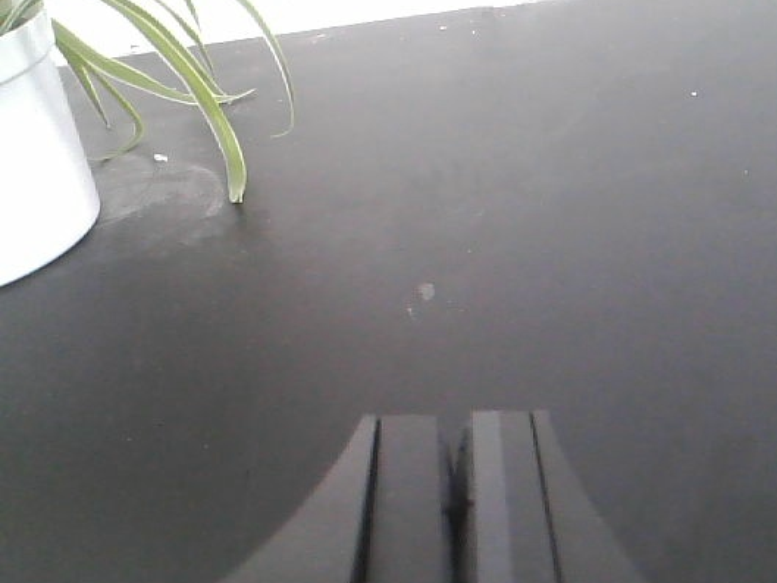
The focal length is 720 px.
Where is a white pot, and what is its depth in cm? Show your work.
Location: (50, 204)
Edge pixels: (49, 24), (49, 262)
Span in pixels = 262 - 24 = 238 px
True span ≈ 13.8 cm
Distance = focal length * true span / span in pixels = 720 * 13.8 / 238 = 41.7 cm
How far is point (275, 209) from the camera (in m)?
0.466
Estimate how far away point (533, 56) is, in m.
0.625
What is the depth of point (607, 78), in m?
0.563
